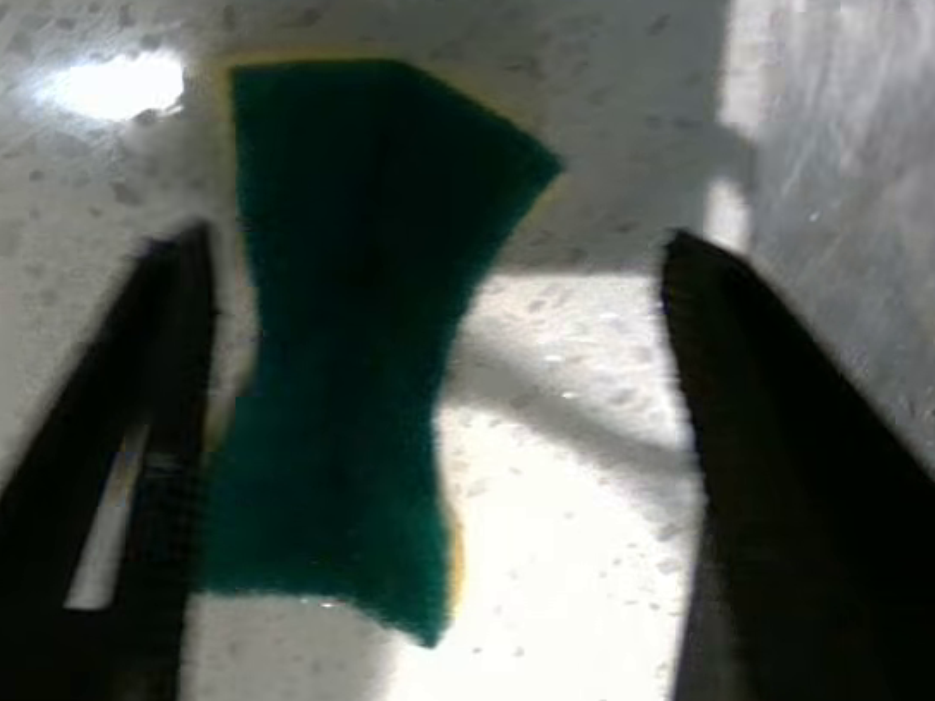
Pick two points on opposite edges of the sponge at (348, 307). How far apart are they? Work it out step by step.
Physical size ≈ 8.6 cm
Opposite edges: (279, 591), (408, 66)
Size in the image = sqrt((408 - 279)^2 + (591 - 66)^2) = 541 px
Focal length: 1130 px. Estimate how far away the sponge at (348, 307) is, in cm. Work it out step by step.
Depth = focal length * physical size / size in the image = 1130 * 8.6 / 541 = 18.0 cm
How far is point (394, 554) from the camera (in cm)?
18.1
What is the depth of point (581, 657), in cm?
21.3
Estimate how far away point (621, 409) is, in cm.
19.1
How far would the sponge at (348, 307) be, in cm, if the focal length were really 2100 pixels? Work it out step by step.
Depth = focal length * physical size / size in the image = 2100 * 8.6 / 541 = 33.4 cm
